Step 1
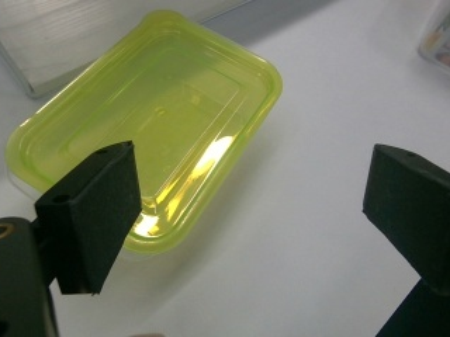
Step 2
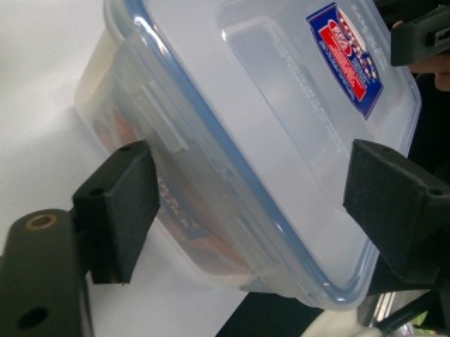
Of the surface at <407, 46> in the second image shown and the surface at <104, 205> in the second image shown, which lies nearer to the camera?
the surface at <104, 205> in the second image shown

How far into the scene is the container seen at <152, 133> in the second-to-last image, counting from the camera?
9.1 inches

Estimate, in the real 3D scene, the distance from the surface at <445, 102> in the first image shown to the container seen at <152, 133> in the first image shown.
10.8 inches

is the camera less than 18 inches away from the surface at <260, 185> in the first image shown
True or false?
true

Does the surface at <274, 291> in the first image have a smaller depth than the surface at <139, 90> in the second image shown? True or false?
false

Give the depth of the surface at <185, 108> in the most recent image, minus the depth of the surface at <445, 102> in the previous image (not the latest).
-8.2 inches

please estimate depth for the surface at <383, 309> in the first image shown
7.6 inches

